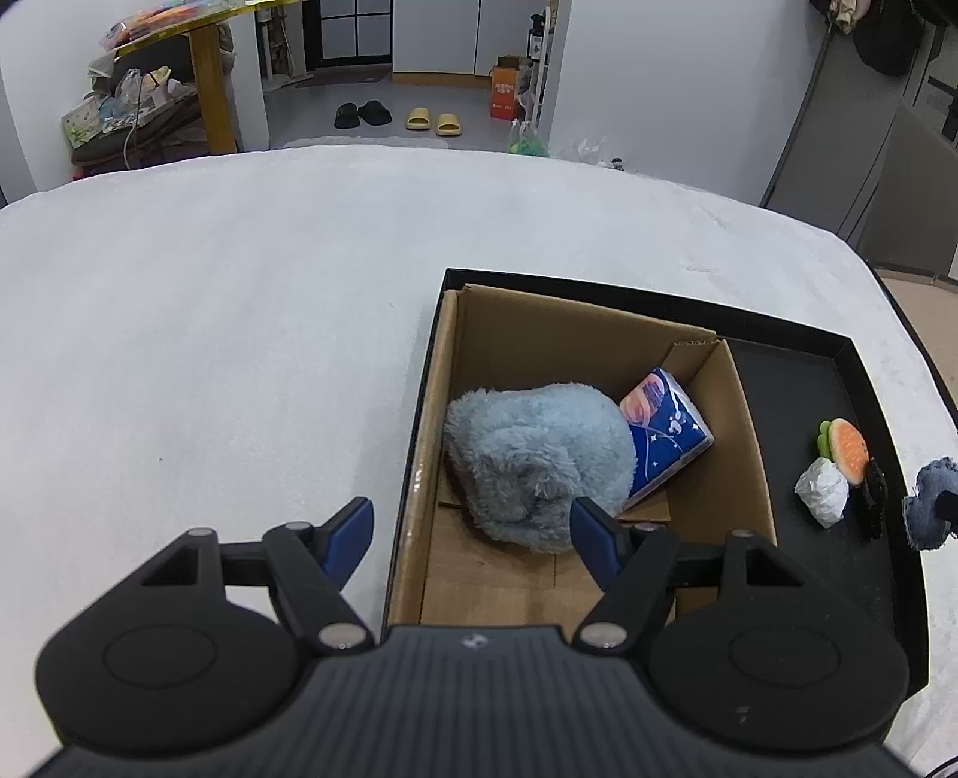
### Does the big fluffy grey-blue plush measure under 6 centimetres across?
no

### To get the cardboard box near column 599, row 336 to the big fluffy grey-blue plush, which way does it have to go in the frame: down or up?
down

